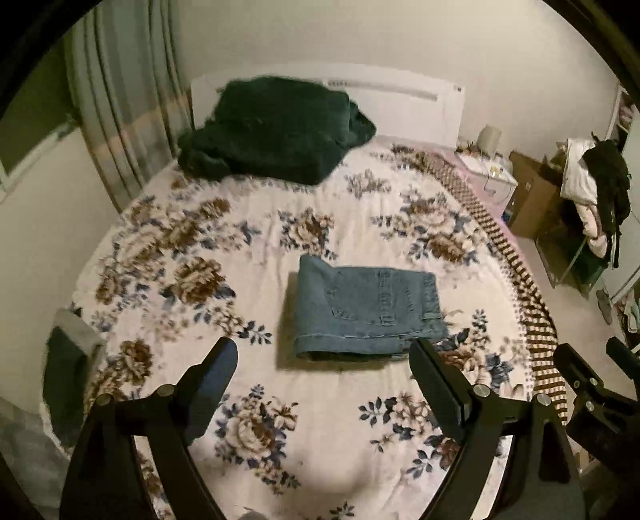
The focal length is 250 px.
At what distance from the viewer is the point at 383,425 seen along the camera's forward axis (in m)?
0.429

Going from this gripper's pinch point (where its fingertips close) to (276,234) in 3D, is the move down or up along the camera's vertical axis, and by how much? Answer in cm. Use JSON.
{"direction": "up", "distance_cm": 15.0}

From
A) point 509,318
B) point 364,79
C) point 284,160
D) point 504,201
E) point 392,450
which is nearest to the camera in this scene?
point 392,450

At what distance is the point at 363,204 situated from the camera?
2.866 feet

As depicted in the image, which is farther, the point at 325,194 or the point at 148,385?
the point at 325,194

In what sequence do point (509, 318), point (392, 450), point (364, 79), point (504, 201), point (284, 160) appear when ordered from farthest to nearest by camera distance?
point (504, 201), point (364, 79), point (284, 160), point (509, 318), point (392, 450)

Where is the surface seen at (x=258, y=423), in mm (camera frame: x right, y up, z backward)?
(-133, -315, -427)

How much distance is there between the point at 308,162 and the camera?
2.950ft

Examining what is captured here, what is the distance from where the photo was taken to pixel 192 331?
1.772 ft

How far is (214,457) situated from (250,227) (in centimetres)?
66.7

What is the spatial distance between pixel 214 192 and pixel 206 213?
0.449 feet

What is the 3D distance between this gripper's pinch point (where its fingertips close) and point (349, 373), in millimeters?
421

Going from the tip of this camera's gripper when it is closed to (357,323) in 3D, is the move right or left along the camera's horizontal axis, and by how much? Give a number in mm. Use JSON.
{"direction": "right", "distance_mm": 68}

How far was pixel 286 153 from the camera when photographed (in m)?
0.893

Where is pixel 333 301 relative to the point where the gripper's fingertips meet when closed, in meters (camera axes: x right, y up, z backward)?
(0.023, -0.026, -0.371)

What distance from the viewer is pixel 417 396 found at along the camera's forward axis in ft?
1.520

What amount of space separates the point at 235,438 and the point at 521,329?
79.8 centimetres

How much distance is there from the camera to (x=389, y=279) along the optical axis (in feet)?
1.765

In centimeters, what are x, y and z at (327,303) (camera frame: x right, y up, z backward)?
(0.9, -6.4, -49.4)

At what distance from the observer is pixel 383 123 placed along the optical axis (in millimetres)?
1329

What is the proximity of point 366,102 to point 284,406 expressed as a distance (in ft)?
5.207

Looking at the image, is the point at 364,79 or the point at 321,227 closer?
the point at 321,227

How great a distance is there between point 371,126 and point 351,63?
0.450 meters

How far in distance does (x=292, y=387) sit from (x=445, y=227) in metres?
0.735

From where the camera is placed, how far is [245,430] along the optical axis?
0.414 meters

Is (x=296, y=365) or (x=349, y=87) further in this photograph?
(x=349, y=87)

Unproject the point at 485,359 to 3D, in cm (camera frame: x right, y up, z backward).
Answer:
(41.5, -22.3, -49.8)
